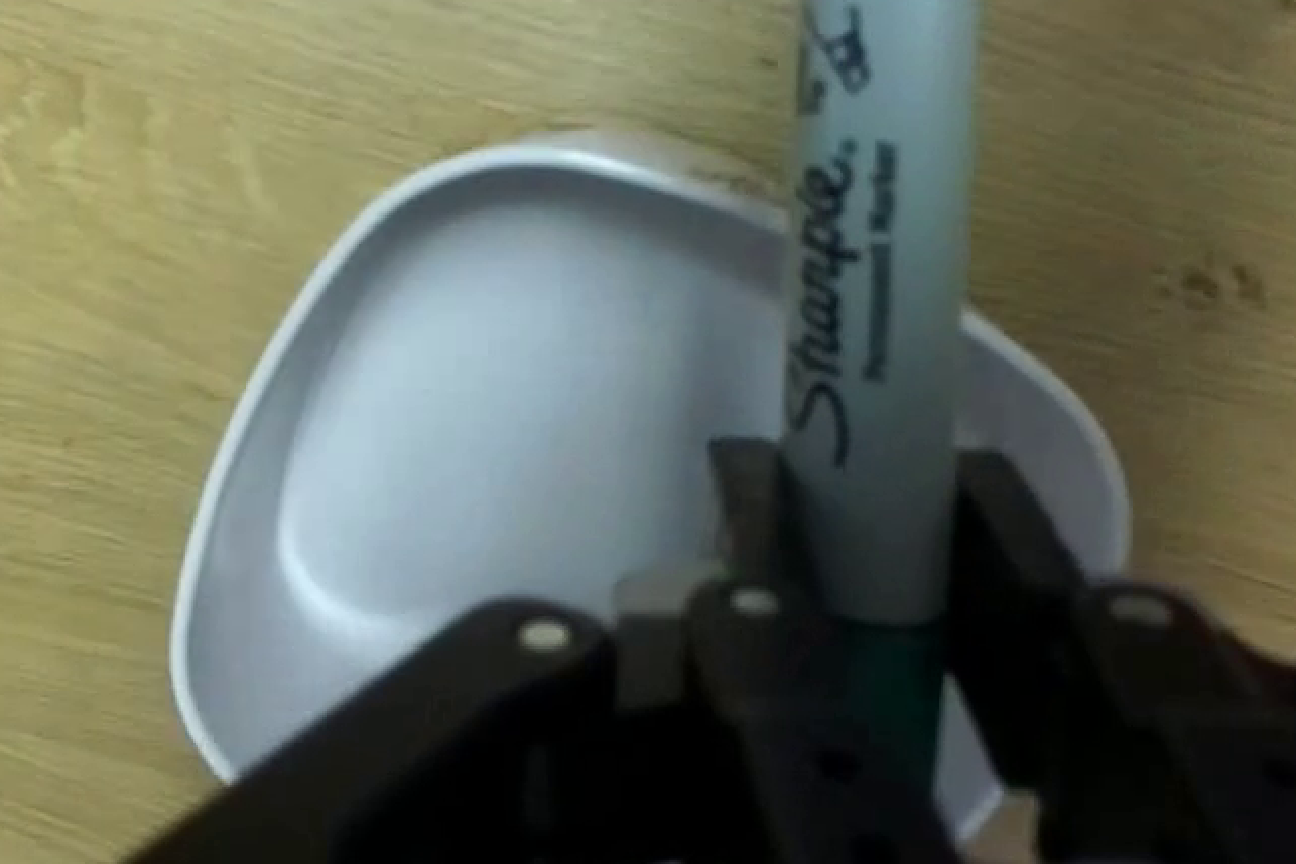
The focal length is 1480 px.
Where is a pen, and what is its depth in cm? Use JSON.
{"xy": [887, 45], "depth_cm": 14.5}
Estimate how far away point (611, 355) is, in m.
0.35
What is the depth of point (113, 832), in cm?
42.0
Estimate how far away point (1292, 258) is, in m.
0.34
